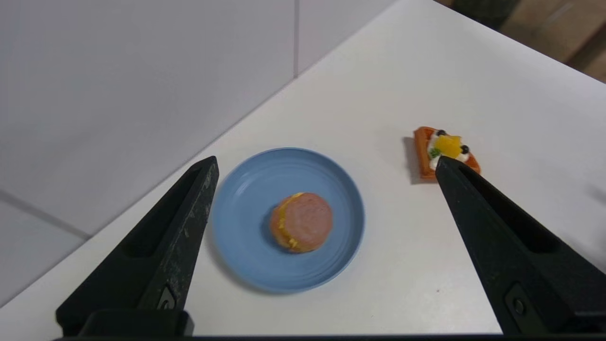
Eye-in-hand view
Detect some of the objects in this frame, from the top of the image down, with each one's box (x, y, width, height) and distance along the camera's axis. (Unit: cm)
- blue plate: [212, 148, 153, 145]; 42.3 cm
- round brown toy food: [270, 193, 62, 60]; 36.8 cm

